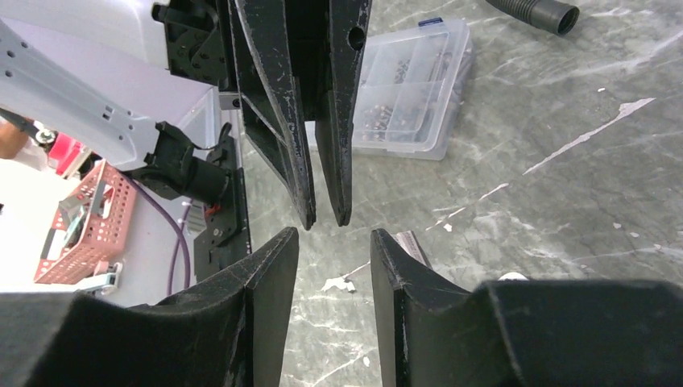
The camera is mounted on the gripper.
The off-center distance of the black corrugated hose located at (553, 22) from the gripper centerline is 18.1 cm to the right.
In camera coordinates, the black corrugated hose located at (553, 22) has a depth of 29.5 cm.
